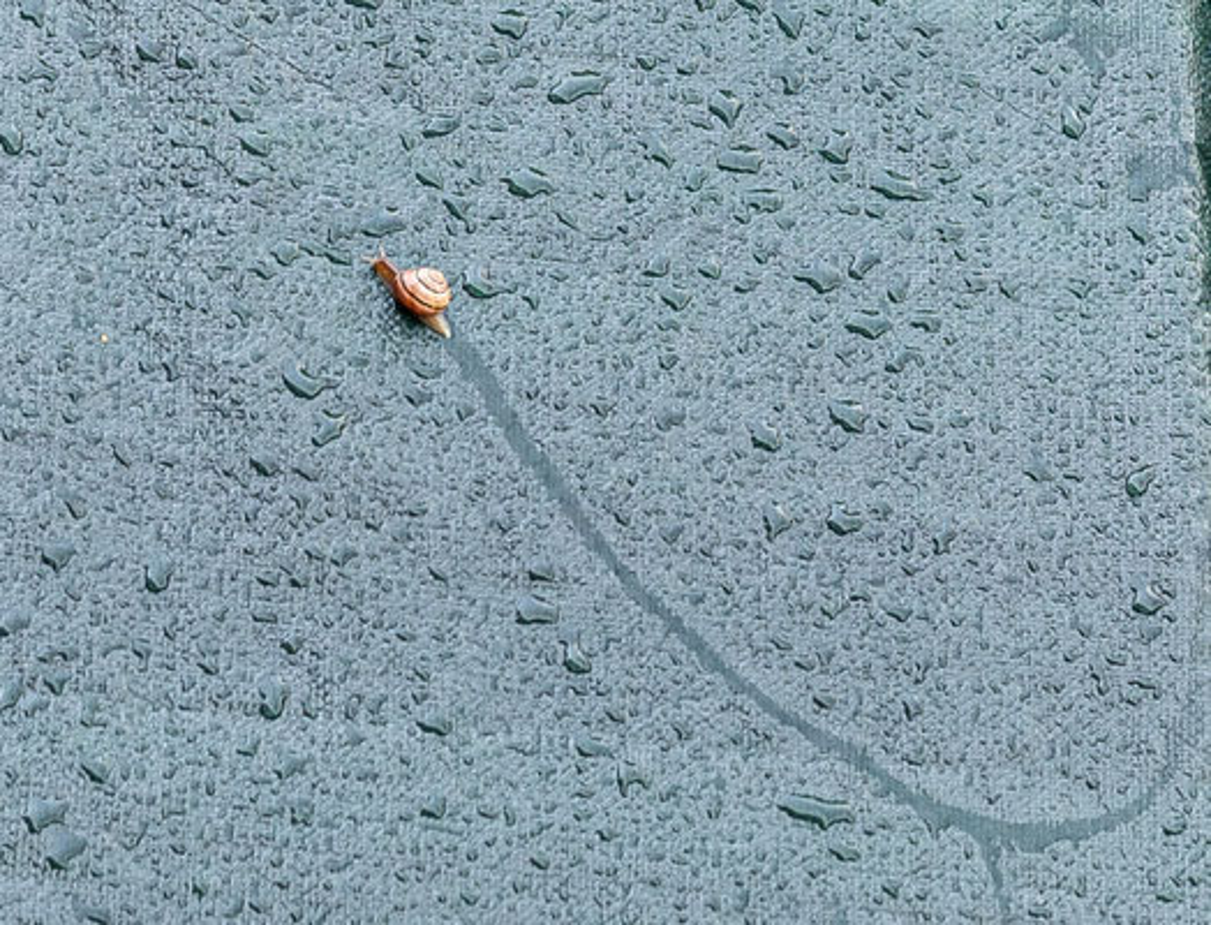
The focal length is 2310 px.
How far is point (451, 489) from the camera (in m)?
0.512
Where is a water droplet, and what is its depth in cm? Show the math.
Pixel: (816, 810)
Edge pixels: (779, 803), (851, 817)
Size in pixels = √((851 − 779)² + (817 − 803)²) = 73 px
True size ≈ 1.6 cm
Distance = focal length × true size ÷ size in pixels = 2310 × 1.6 ÷ 73 = 50.6 cm
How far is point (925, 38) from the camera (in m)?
0.546
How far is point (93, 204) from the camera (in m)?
0.516
